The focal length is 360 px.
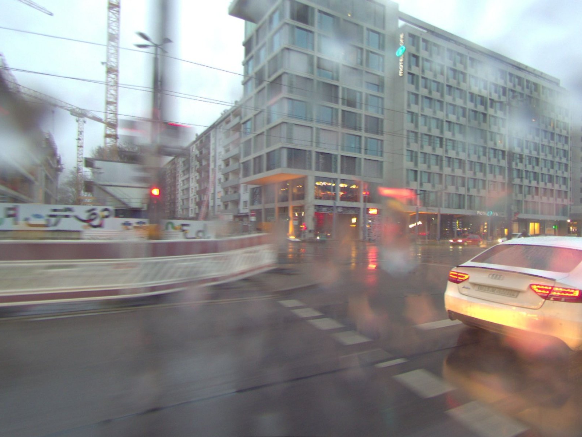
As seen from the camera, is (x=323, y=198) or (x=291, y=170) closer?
(x=291, y=170)

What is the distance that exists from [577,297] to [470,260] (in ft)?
3.35

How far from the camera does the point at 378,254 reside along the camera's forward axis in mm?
16005

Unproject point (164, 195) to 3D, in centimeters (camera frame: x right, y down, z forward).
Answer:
(-229, -41, 647)

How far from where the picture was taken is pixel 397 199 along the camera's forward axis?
53896mm

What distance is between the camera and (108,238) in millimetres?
5890

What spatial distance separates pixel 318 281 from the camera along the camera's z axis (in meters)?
8.50

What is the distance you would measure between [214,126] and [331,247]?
36.1 meters

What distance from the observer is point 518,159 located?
6935 centimetres

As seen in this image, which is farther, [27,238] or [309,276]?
[309,276]

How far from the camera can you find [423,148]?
56102mm

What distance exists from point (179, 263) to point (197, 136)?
2398mm

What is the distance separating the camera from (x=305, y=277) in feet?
27.4

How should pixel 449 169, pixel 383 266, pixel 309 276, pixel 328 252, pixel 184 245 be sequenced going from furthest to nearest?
pixel 449 169 > pixel 328 252 > pixel 383 266 > pixel 309 276 > pixel 184 245

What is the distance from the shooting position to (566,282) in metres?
3.68

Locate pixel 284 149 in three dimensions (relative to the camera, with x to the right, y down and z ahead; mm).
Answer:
(-857, -8574, 46135)

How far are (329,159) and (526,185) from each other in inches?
1834

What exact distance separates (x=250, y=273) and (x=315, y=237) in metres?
33.9

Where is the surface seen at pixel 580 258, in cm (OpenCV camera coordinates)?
(316, 42, 396)

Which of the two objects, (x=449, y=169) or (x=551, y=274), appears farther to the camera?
(x=449, y=169)

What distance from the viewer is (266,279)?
896 cm

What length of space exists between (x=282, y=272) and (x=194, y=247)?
2561 millimetres

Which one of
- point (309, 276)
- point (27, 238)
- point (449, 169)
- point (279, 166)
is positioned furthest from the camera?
point (449, 169)
